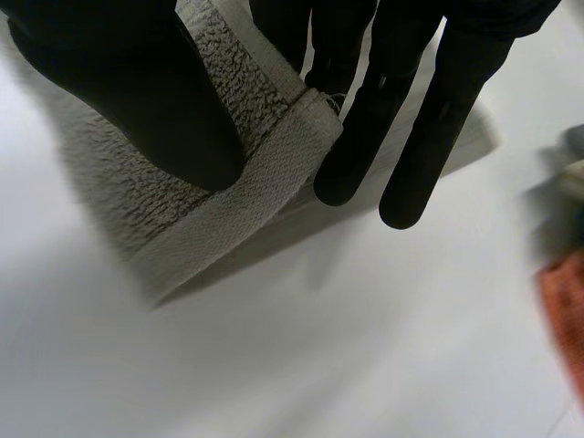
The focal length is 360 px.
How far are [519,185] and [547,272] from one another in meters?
0.074

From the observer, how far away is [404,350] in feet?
0.723

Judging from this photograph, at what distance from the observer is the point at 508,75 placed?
1.150ft

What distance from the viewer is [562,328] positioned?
0.808ft

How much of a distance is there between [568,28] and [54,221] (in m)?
0.600

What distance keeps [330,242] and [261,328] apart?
64 millimetres

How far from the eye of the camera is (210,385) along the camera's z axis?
0.187m

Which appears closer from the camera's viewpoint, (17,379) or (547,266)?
(17,379)

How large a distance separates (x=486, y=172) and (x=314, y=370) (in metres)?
0.205

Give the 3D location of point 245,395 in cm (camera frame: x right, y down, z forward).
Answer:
(-2.3, 9.6, 19.1)

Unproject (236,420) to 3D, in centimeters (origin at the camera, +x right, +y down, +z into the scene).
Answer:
(-2.7, 10.8, 18.8)

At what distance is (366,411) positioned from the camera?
0.684 feet

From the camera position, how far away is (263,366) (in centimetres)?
19.5

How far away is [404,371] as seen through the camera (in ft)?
0.716

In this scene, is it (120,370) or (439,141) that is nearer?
(439,141)

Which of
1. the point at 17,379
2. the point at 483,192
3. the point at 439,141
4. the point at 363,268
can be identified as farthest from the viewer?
the point at 483,192

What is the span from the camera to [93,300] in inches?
7.00

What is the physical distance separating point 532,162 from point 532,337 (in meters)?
0.152

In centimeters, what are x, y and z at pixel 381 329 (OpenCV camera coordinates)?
(5.7, 6.9, 21.8)

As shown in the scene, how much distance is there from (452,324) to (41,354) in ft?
0.765

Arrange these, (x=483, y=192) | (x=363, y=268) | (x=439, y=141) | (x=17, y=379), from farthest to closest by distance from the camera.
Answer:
(x=483, y=192) → (x=363, y=268) → (x=17, y=379) → (x=439, y=141)

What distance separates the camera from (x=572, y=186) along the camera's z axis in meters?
0.243

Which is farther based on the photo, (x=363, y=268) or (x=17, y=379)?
(x=363, y=268)
